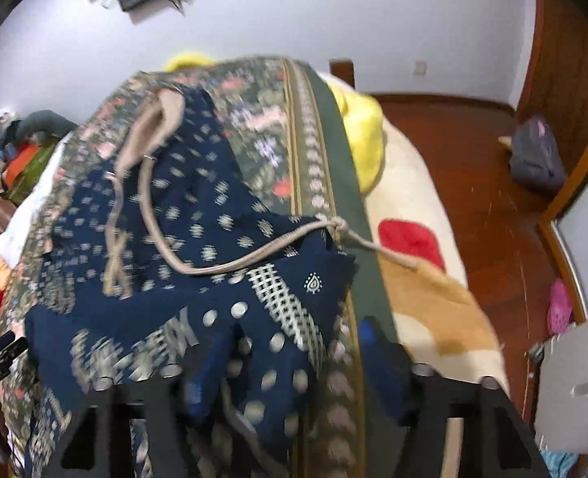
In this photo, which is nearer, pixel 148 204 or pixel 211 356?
pixel 211 356

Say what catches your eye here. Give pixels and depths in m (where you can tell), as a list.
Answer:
- cream blanket (427,290): 0.171 m
- grey bag (537,156)
- yellow cushion (362,127): 0.263 m
- beige drawstring (252,257): 0.156 m

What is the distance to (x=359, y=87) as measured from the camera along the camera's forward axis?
1.24 meters

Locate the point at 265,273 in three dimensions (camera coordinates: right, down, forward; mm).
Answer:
(-16, 19, 138)

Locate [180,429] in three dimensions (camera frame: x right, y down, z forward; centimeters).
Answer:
(-3.0, 4.9, 4.6)

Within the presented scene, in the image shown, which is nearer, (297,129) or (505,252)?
(297,129)

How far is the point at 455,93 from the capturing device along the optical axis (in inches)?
47.29

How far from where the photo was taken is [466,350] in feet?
0.43

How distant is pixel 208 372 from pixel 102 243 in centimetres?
23.1

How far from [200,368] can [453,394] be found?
85 mm

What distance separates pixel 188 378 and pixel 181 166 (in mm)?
201

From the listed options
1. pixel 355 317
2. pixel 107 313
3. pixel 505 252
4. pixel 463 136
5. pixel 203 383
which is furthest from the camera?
pixel 463 136

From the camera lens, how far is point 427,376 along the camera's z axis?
0.06 m

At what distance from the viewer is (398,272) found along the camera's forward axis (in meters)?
0.18

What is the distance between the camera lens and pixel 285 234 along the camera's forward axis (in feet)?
0.56

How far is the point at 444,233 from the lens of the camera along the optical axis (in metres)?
0.27

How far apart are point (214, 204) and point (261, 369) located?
0.446 feet

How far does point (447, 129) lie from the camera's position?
1095mm
